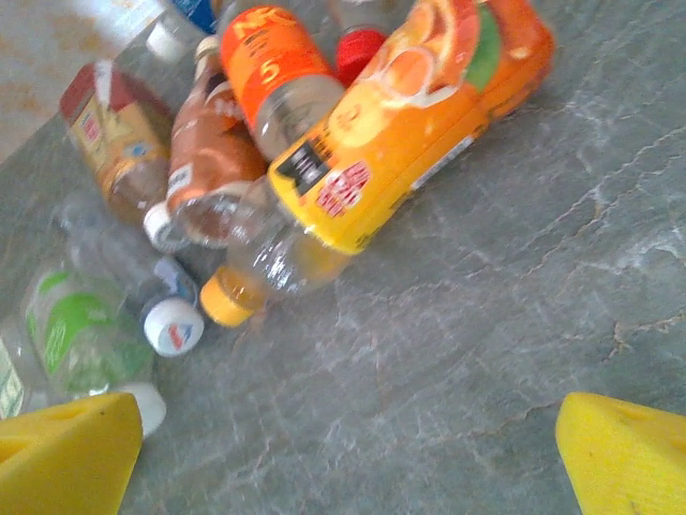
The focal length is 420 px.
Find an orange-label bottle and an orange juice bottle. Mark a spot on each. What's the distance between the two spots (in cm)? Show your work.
Orange-label bottle: at (270, 50), depth ≈ 22.4 cm
Orange juice bottle: at (284, 83), depth ≈ 21.2 cm
Offset across the image ≈ 2.4 cm
Depth offset = 22.4 - 21.2 = 1.2 cm
Total distance = √(offset across the image² + depth offset²) = √(2.4² + 1.2²) = 2.7 cm
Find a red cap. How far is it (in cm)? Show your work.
Position in the image: (358, 45)
Edge pixels: (337, 72), (370, 29)
Size in the image = √((370 - 337)² + (72 - 29)²) = 54 px
True size ≈ 2.6 cm
Depth = focal length · true size / size in the image = 420 · 2.6 / 54 = 20.2 cm
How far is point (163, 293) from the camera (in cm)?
26.8
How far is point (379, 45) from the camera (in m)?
0.208
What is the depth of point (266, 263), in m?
0.204
